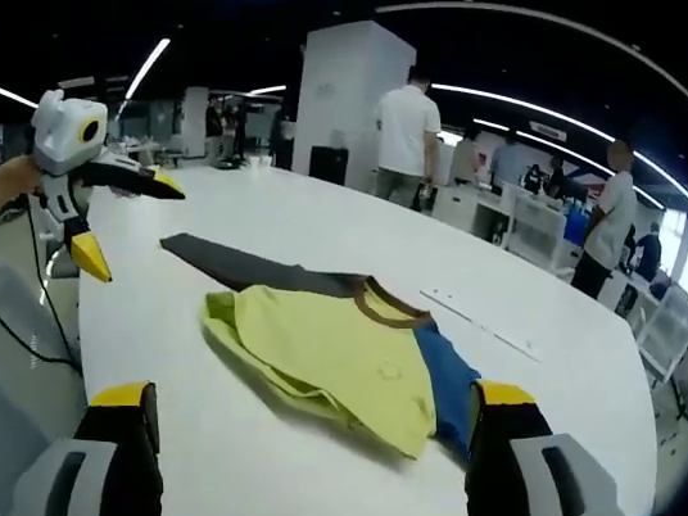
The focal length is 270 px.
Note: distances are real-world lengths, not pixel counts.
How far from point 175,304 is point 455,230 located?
960mm

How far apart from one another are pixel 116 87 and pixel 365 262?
734.2 centimetres

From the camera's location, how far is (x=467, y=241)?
0.894 metres

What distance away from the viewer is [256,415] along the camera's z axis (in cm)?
23.7

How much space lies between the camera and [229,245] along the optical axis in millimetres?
569

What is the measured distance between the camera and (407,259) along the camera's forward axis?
2.179 ft

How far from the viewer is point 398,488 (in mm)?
184

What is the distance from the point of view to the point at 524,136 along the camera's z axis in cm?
448.1

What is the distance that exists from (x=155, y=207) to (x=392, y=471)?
0.957 meters

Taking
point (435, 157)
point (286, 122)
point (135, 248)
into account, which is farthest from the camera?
point (286, 122)

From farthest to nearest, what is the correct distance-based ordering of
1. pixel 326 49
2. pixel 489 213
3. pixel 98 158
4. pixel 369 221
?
pixel 326 49
pixel 489 213
pixel 369 221
pixel 98 158

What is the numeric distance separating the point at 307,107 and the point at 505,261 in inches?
120.46

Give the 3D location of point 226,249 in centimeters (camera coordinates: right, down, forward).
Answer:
(-25.2, -1.9, 54.8)

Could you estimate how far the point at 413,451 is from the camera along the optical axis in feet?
0.671

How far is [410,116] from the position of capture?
182.1cm

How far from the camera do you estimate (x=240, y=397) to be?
251mm

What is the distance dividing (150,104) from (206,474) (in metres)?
6.742

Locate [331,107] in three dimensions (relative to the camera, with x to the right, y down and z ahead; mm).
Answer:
(-98, -1741, 2791)

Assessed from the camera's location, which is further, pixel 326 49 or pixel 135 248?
pixel 326 49

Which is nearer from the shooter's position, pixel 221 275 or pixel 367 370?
pixel 367 370

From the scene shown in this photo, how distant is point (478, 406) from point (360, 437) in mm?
200

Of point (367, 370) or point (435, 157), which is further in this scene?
point (435, 157)

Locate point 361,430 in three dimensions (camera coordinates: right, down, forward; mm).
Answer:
(23, 180, 243)
